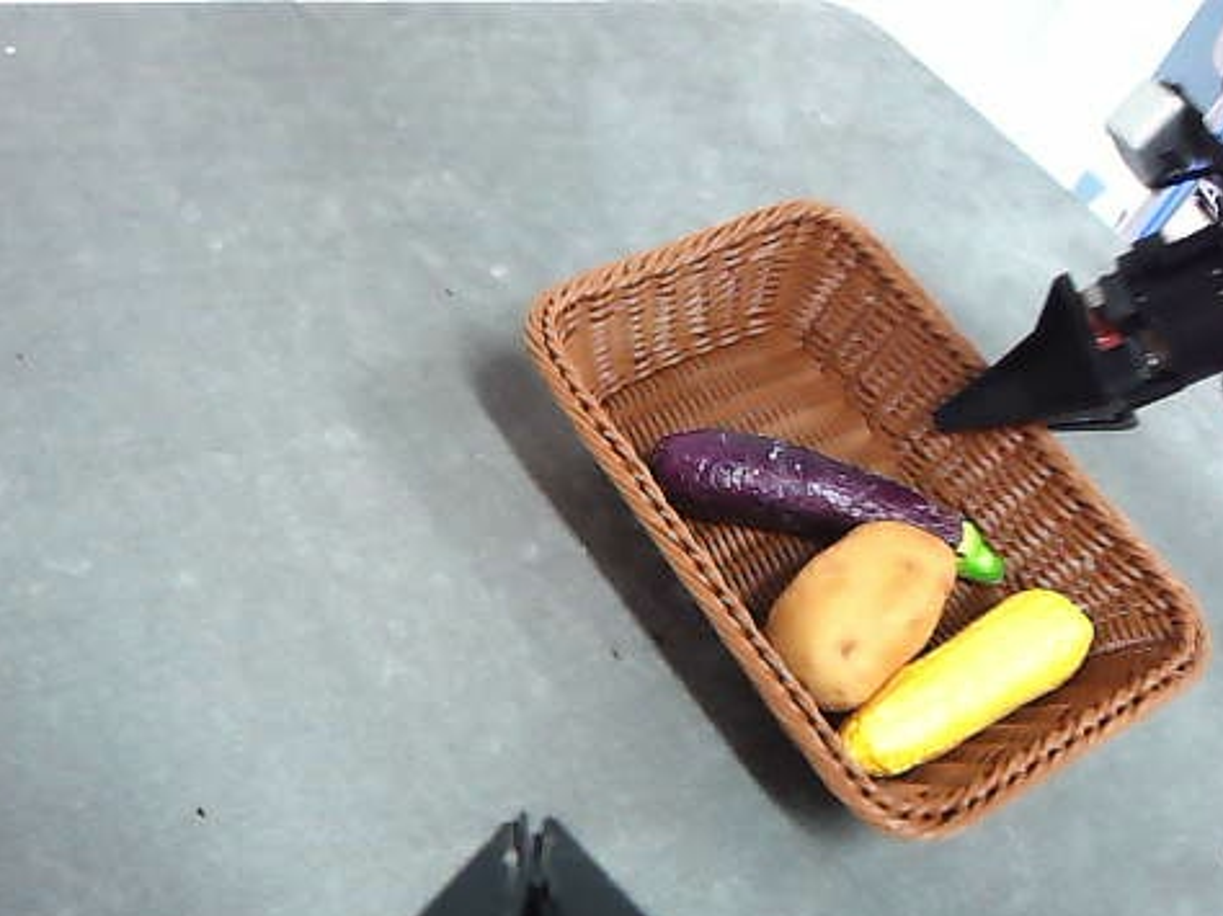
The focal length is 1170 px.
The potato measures 5.7 centimetres across.
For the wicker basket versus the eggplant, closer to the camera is the eggplant.
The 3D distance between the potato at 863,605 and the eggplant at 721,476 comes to 8.8 centimetres.
